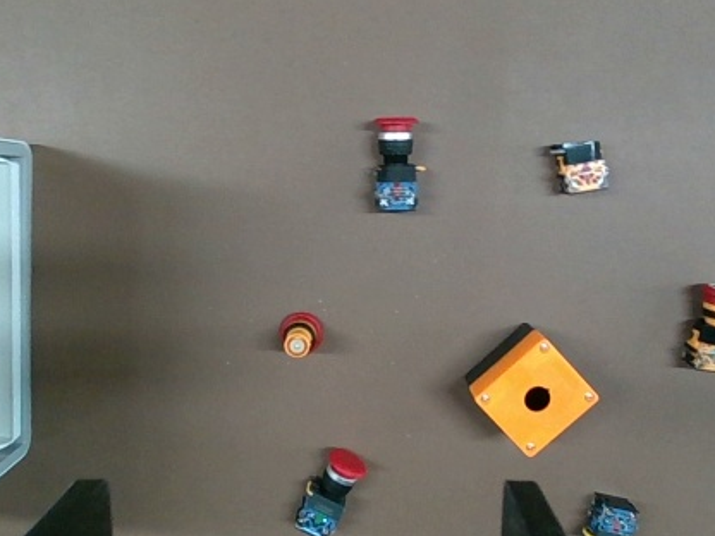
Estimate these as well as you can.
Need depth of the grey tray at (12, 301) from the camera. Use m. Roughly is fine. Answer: 0.57 m
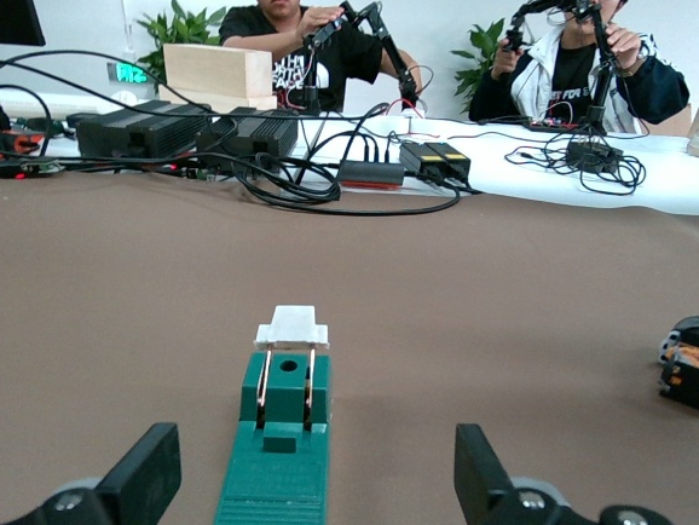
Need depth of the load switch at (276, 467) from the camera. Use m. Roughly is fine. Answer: 0.20 m
